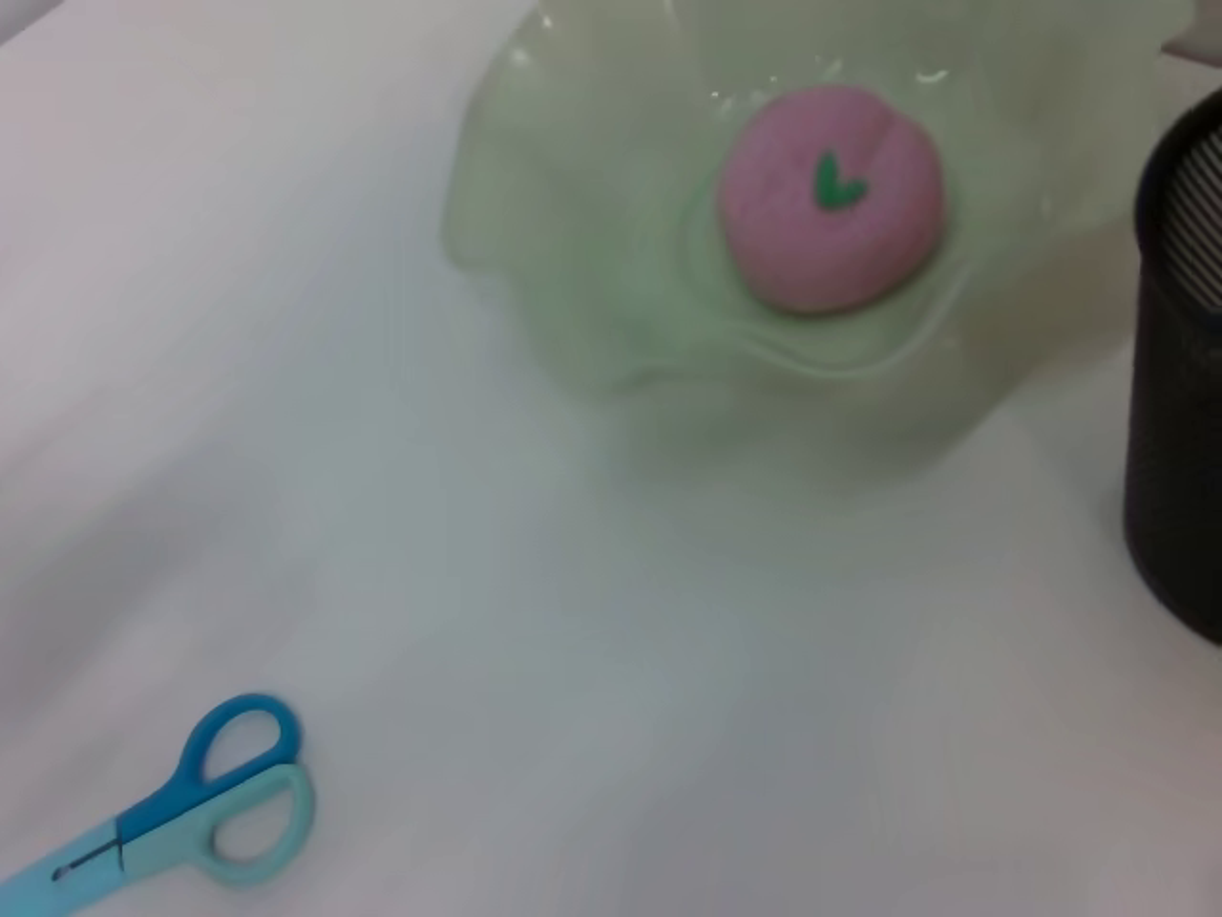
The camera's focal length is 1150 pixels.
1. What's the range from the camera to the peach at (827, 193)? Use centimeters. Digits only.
32.8
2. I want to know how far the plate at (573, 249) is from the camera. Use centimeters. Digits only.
37.5
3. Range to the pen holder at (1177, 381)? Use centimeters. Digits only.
21.6
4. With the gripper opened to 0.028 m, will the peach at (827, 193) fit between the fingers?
no
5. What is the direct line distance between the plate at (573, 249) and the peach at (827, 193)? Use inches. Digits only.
3.5
